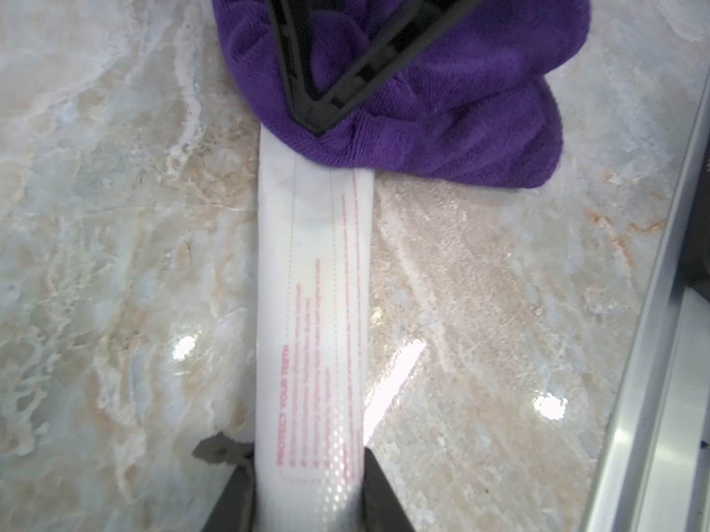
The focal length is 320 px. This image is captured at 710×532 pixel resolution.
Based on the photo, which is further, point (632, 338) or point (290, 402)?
point (632, 338)

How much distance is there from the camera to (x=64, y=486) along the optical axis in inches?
2.98

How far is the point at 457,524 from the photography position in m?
0.111

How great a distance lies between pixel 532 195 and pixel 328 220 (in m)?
0.110

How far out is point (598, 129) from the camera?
20.3cm

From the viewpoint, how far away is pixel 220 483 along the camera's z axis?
0.292ft

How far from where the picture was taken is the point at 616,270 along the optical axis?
6.84 inches

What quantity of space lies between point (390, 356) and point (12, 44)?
0.174 meters

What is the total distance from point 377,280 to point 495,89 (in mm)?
90

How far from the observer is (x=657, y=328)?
0.563 feet

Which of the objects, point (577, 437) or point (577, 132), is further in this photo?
point (577, 132)

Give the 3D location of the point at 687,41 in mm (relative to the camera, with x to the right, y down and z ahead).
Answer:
(228, -146, 263)

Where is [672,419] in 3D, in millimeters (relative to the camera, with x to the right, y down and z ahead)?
(135, 62, 158)

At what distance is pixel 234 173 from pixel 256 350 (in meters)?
0.062

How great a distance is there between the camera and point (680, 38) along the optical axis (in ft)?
0.859

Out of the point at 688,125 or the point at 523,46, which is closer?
the point at 523,46

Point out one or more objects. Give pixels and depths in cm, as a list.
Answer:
- white toothpaste tube (314, 294): 10.2 cm
- purple cloth (443, 130): 14.2 cm

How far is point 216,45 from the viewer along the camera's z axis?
0.131 metres
